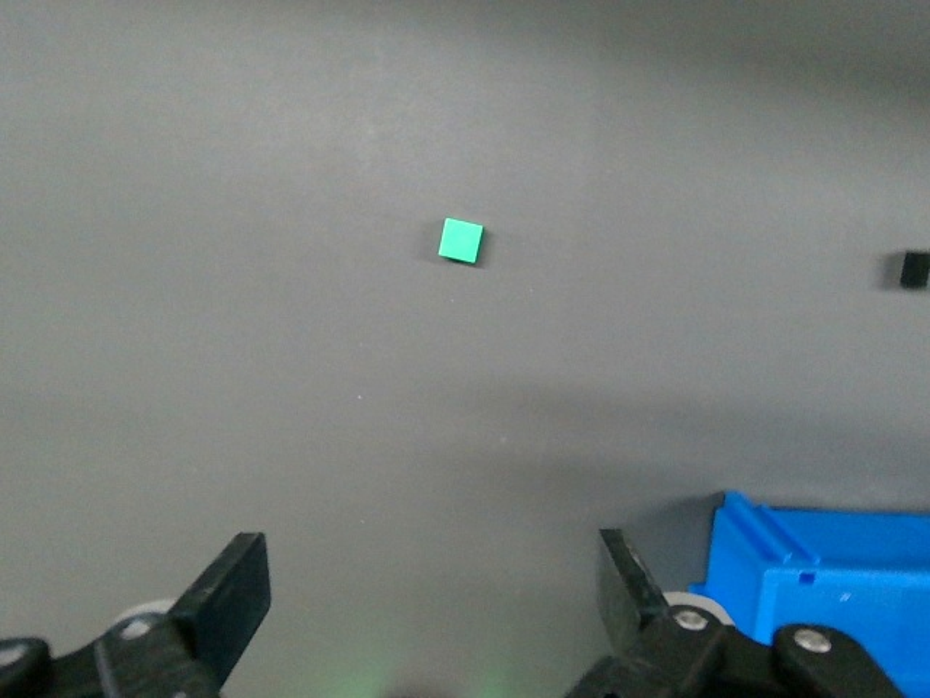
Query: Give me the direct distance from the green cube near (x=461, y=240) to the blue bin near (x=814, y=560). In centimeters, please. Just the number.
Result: 41.6
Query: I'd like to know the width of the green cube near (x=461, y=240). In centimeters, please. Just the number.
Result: 3.8
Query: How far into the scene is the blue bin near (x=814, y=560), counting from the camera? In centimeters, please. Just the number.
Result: 47.3
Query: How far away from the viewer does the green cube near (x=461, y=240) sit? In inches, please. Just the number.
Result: 20.9
